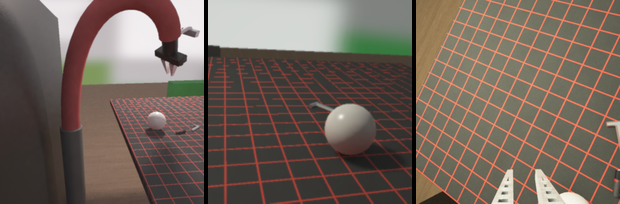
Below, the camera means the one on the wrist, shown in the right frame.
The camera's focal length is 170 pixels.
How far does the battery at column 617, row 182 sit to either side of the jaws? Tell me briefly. Something like 17.1 centimetres right.
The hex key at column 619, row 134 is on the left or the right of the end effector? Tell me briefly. Right!
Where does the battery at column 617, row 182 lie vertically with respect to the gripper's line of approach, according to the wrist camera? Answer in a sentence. Offset is 12.2 centimetres down.
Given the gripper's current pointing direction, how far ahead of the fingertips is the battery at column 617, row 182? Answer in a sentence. That'd be 10.9 centimetres.
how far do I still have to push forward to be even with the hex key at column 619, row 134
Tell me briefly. 14.8 centimetres forward.
